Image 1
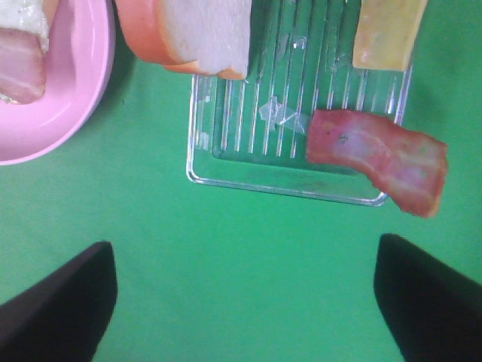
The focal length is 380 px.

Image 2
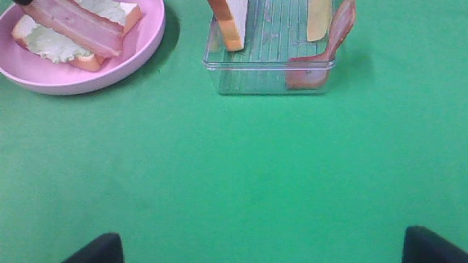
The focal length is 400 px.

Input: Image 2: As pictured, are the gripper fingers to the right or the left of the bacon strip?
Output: Right
